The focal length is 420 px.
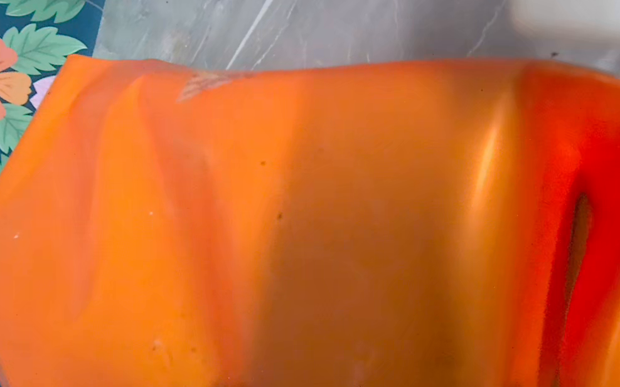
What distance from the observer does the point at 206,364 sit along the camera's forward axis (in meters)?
0.100

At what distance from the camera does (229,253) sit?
0.304 feet

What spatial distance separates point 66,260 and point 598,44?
0.564 feet

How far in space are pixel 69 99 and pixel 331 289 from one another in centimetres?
13.0

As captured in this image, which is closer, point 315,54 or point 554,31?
point 554,31

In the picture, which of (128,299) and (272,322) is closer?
(272,322)

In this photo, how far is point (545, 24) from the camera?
12.4 centimetres

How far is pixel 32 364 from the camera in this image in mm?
149

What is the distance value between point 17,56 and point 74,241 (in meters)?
0.323

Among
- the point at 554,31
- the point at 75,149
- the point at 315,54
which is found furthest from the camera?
the point at 315,54

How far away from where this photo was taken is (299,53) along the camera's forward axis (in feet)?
0.672

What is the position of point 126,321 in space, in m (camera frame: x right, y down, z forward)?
(-0.048, 0.032, 0.122)

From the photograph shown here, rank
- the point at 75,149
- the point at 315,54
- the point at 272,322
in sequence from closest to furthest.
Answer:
the point at 272,322 → the point at 75,149 → the point at 315,54

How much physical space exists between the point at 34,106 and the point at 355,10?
33.7cm

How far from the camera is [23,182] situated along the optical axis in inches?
6.27

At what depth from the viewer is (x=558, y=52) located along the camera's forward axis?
0.121m

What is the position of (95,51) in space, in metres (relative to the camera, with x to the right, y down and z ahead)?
(-0.175, -0.112, 0.380)

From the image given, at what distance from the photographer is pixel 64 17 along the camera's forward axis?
1.307ft

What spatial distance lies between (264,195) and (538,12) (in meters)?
0.108

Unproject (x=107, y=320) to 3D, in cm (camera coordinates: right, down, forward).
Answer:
(-5.4, 3.2, 12.7)

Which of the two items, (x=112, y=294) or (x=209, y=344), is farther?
(x=112, y=294)

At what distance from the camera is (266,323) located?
85 millimetres
